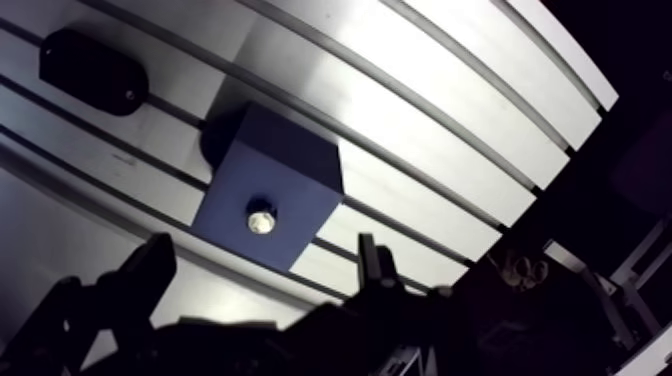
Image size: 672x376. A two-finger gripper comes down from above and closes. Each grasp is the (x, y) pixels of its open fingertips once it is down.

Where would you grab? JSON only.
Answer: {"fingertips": [[77, 103], [106, 30]]}

